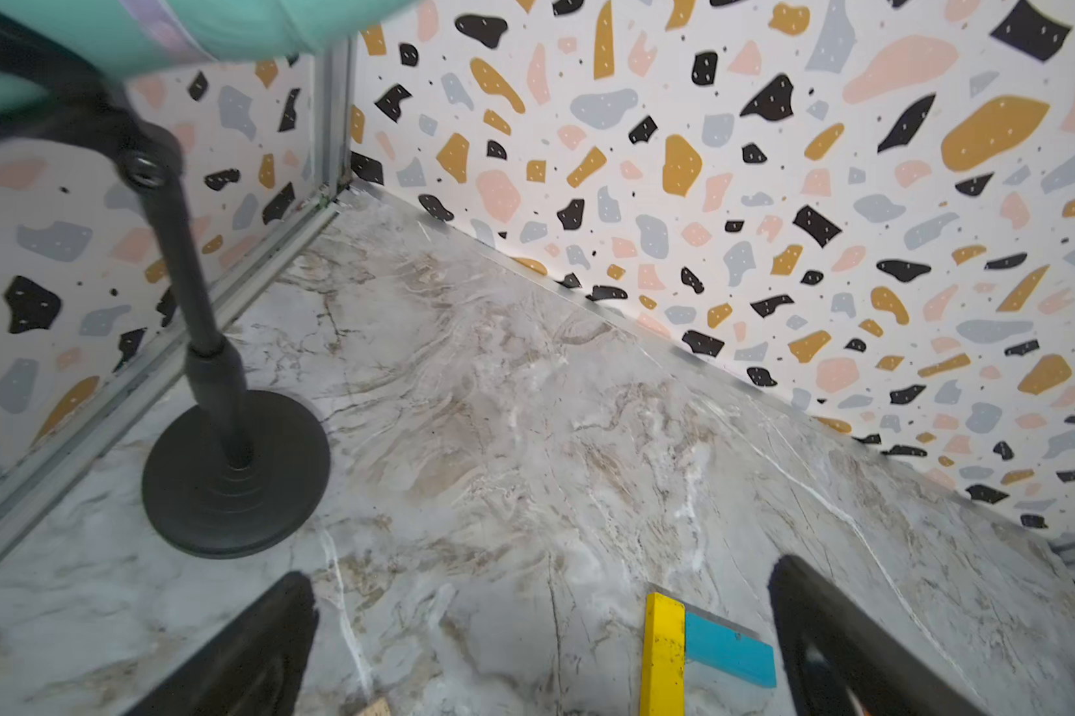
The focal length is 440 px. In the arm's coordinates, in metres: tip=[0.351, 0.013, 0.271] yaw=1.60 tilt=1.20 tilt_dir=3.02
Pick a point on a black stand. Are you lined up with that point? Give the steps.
Black stand: at (192, 287)
Spot straight below the gripper: (377, 685)
Error right in the picture ≈ -0.121 m
Error up in the picture ≈ 0.110 m
Picture right, in the arm's axes = (cos(yaw), sin(yaw)) = (cos(1.60), sin(1.60)) = (-0.029, 1.000)
Picture up, in the arm's axes = (-sin(yaw), cos(yaw)) = (-1.000, -0.029)
Move = error right × picture right + error up × picture up = -0.121 × (-0.029, 1.000) + 0.110 × (-1.000, -0.029) = (-0.106, -0.124) m
Target = tip + move = (0.351, 0.013) + (-0.106, -0.124) = (0.245, -0.111) m
Length of the move = √((-0.106)² + (-0.124)²) = 0.163 m
Lined up (within 0.02 m)? 0.163 ≥ 0.02, so no
